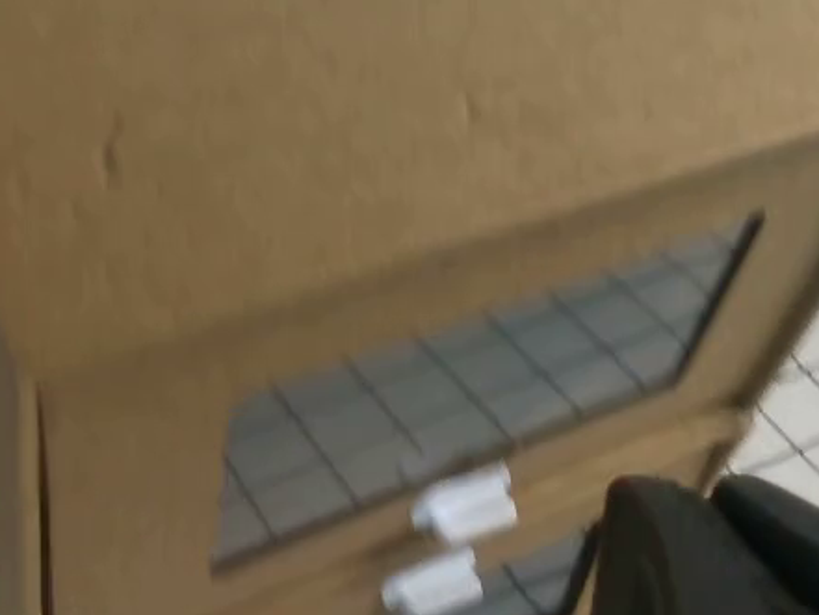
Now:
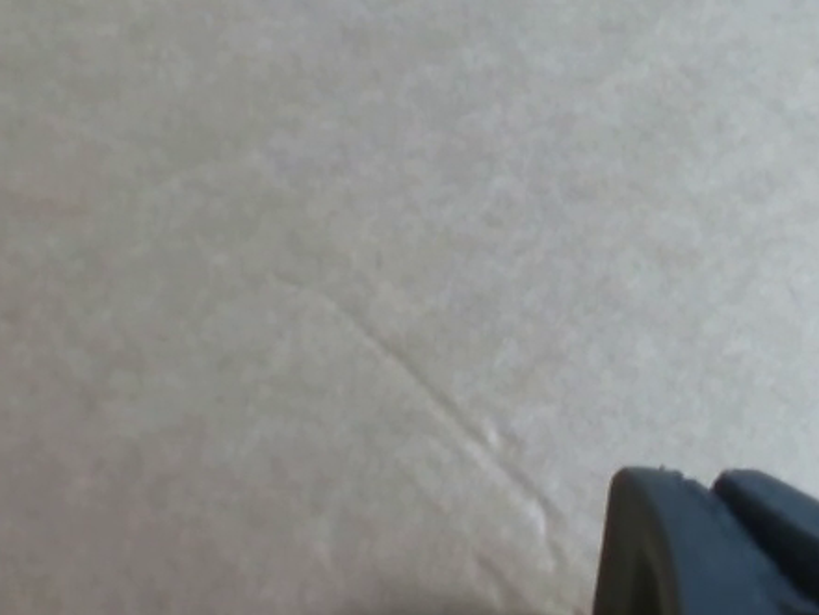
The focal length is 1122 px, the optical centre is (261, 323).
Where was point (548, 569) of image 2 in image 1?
[388, 143]
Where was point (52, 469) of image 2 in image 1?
[186, 79]
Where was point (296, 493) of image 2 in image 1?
[284, 103]
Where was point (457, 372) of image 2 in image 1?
[375, 82]
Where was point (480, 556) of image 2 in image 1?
[358, 134]
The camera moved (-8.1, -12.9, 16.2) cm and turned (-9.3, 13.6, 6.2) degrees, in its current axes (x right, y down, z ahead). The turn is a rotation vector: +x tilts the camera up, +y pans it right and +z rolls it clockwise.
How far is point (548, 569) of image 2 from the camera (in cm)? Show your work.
Same point in image 1: (388, 143)
Lens distortion: small
With the camera's turn undone = (388, 143) rotated by (9.3, -13.6, -6.2) degrees = (89, -51)
Parallax in y = -51 - 569 = -620 px
Pixels from centre = -51 - 323 = -374 px
Depth = (focal length * move down - pixels from centre * move ahead) / parallax = (1122 * (-12.9) - (-374) * 16.2) / (-620) = (-14473.8 - (-6058.8)) / (-620) = -8415 / (-620) = 13.6 cm
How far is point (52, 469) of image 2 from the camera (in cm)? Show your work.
Same point in image 1: (186, 79)
Lens distortion: small
With the camera's turn undone = (186, 79) rotated by (9.3, -13.6, -6.2) degrees = (-142, -113)
Parallax in y = -113 - 469 = -582 px
Pixels from centre = -113 - 323 = -436 px
Depth = (focal length * move down - pixels from centre * move ahead) / parallax = (1122 * (-12.9) - (-436) * 16.2) / (-582) = (-14473.8 - (-7063.2)) / (-582) = -7410.6 / (-582) = 12.7 cm
